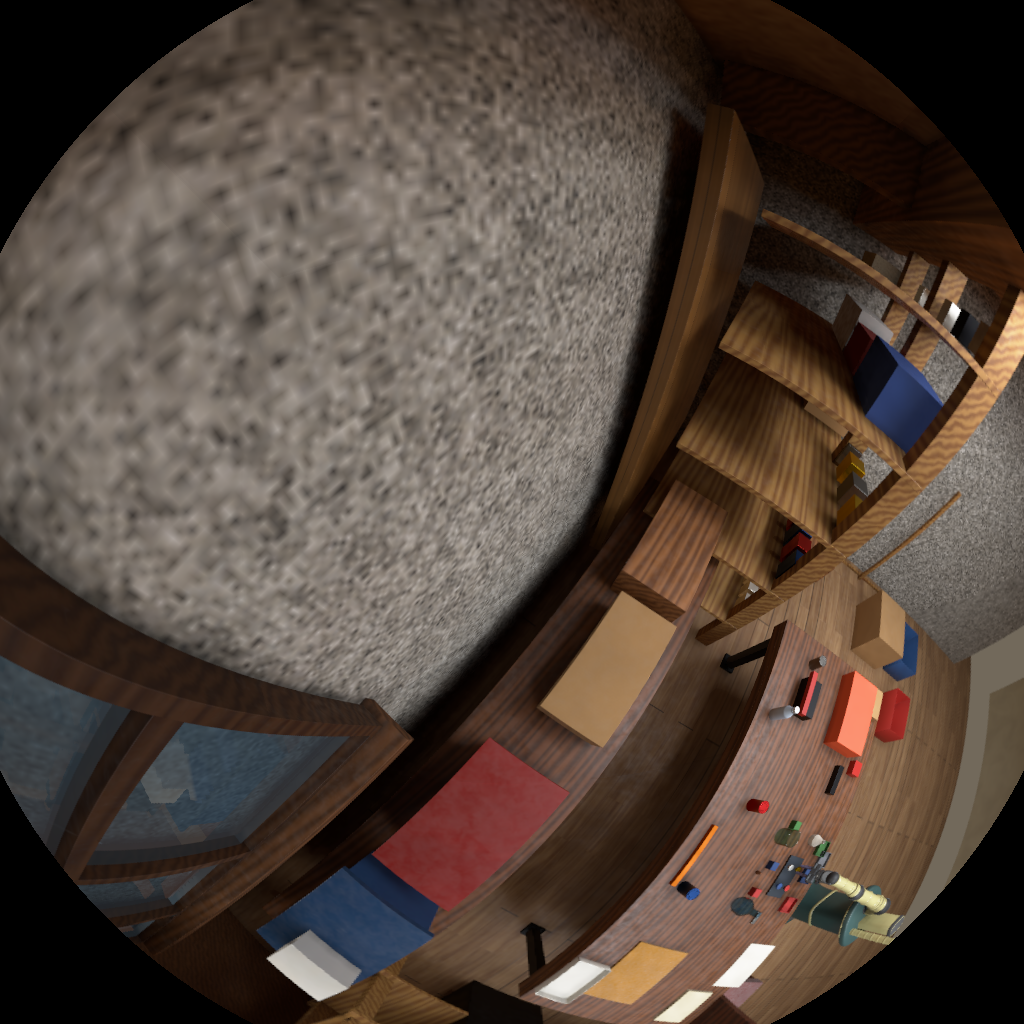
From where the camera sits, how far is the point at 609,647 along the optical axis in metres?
1.285

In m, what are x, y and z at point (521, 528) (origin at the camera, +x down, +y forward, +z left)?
(0.063, 1.312, -0.036)

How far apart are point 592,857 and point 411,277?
2799 mm

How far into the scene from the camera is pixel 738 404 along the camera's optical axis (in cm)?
153.9

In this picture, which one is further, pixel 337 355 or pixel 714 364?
pixel 714 364

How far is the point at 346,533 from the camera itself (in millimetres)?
549

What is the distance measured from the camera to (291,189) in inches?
7.12

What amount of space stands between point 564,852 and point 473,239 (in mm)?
2791

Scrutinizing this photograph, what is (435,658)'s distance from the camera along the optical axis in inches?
52.11

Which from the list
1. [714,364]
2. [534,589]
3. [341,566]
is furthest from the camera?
[714,364]

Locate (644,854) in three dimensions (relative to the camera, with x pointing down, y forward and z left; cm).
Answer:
(226.1, 135.3, -87.5)

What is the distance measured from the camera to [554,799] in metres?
0.903

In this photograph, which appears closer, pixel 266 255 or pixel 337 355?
pixel 266 255

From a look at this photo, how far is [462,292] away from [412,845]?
5.169 feet

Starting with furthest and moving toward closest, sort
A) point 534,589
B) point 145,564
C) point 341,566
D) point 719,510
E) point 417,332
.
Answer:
point 534,589 > point 719,510 > point 341,566 > point 417,332 > point 145,564

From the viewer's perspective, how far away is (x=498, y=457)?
859 mm

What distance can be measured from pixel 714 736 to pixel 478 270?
2.829m

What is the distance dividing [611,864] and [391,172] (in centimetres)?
299.6

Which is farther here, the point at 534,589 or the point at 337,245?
the point at 534,589

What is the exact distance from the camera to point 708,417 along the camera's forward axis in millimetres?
1452

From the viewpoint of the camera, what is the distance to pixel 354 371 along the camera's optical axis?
397 millimetres

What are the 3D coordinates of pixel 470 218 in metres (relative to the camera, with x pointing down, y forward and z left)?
(-0.425, 0.372, 0.060)

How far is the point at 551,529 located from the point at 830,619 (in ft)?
10.013
